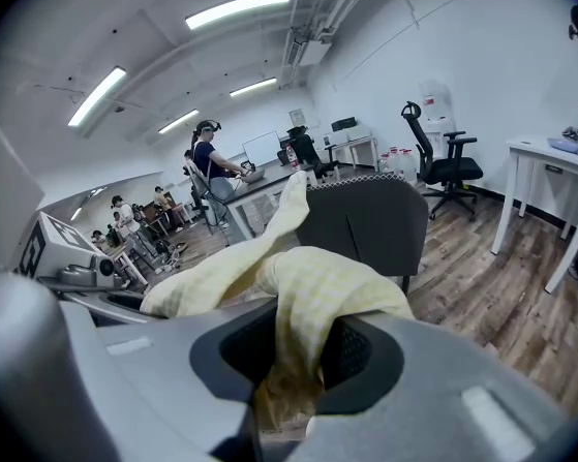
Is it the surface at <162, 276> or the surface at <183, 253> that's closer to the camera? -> surface at <162, 276>
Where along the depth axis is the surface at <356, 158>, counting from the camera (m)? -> 3.43
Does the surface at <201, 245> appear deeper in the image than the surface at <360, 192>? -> yes
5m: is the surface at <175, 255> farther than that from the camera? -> no
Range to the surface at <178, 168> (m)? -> 4.43
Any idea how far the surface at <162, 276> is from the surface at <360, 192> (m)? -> 3.11
